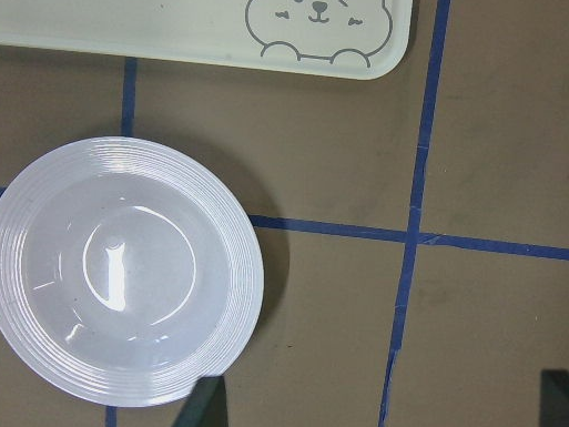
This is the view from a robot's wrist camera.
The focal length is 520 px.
State the distance between the gripper fingertips and the plate located at [123, 265]. Use cm. Roughly is fine.
approx. 34 cm
